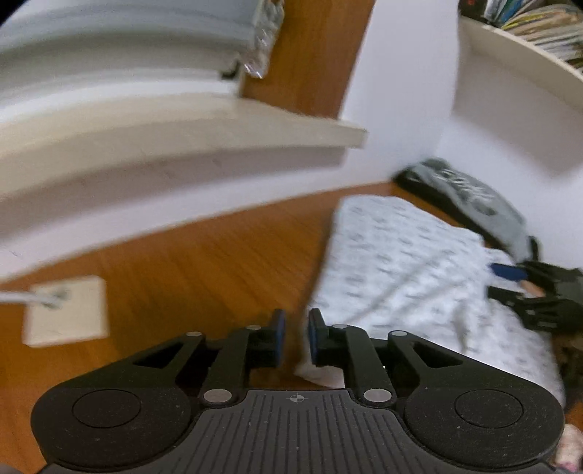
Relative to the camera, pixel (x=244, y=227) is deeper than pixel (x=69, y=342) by 16.7 centimeters.
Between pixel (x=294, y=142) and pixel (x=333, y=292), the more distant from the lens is pixel (x=294, y=142).
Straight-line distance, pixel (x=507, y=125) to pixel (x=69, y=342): 99.5 centimeters.
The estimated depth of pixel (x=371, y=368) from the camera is 7.6 centimeters.
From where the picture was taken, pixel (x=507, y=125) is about 57.8 centimeters away.
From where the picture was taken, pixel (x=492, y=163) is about 65.3 centimeters away.
